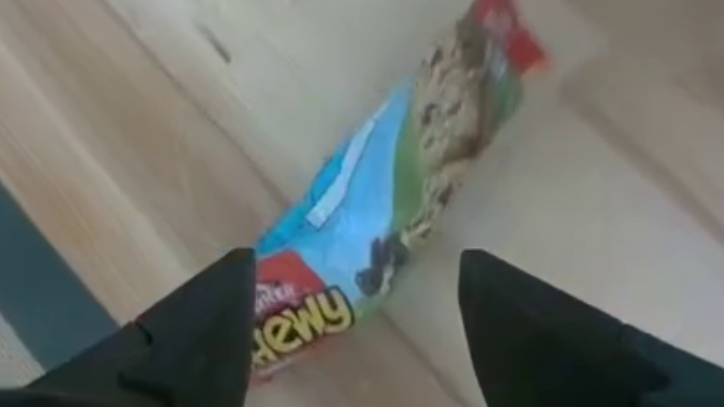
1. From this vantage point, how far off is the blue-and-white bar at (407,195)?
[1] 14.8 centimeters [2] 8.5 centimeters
[1] 14.8 centimeters
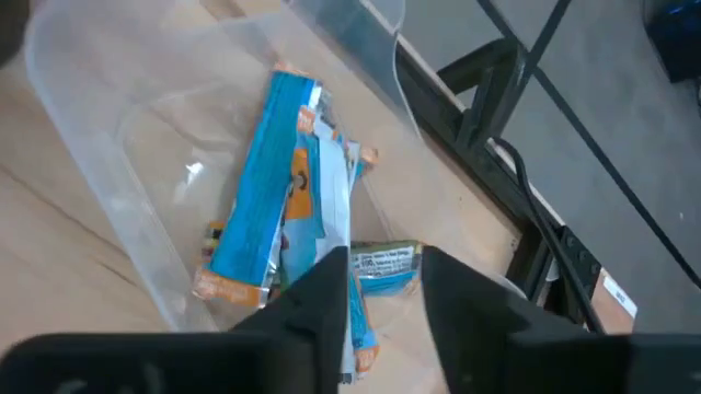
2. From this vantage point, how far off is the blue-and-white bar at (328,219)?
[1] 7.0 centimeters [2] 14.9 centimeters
[2] 14.9 centimeters
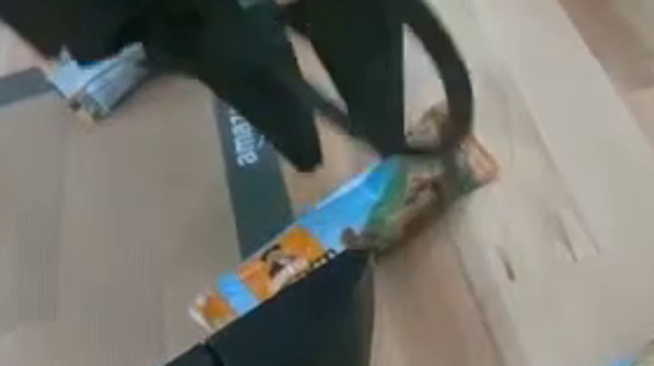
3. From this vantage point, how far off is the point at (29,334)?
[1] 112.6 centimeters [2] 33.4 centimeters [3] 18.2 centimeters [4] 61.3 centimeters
[2] 33.4 centimeters
